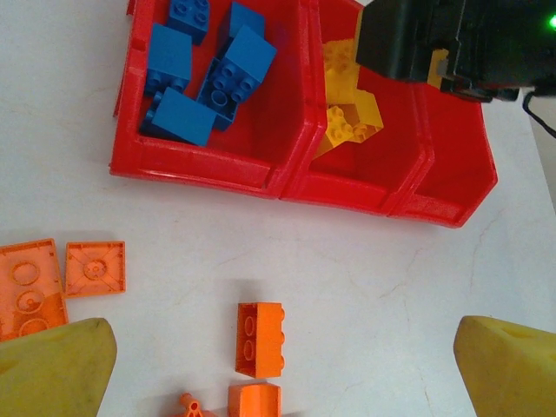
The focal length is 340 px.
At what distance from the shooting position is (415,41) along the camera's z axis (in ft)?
0.69

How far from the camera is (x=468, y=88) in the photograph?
8.23 inches

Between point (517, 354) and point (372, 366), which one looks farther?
point (372, 366)

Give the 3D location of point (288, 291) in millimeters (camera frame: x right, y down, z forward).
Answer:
(9, 69, 281)

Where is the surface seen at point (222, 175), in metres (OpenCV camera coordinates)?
(-0.038, -0.022, 0.236)

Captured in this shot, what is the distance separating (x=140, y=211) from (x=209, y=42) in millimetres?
165

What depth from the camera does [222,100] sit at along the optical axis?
0.877 ft

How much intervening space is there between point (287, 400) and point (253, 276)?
9.6 centimetres

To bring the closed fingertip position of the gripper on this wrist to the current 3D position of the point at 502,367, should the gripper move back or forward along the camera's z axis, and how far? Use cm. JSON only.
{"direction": "back", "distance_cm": 2.0}

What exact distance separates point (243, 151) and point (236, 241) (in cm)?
7.6

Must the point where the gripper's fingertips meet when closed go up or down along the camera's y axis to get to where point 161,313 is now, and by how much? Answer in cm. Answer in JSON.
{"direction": "down", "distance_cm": 3.5}

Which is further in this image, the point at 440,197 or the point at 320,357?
the point at 440,197

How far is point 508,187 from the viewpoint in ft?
1.77

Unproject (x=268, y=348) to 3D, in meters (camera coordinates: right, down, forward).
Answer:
(-0.006, 0.094, 0.227)

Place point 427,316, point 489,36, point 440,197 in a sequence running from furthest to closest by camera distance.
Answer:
point 440,197 → point 427,316 → point 489,36

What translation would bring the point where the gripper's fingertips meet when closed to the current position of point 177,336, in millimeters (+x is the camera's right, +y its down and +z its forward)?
(-69, 51, 134)

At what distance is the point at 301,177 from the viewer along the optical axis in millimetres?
257

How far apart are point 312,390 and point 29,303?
0.675 ft

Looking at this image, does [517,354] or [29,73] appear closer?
[517,354]

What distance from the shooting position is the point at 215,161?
0.23 m

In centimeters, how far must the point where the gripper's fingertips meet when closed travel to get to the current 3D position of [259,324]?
14.1

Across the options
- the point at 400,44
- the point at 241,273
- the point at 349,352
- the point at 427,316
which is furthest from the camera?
the point at 427,316

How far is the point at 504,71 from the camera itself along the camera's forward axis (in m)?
0.19

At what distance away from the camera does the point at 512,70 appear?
0.623ft

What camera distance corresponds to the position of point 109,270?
0.21 metres

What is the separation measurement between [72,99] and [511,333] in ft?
0.88

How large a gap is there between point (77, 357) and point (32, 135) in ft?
0.62
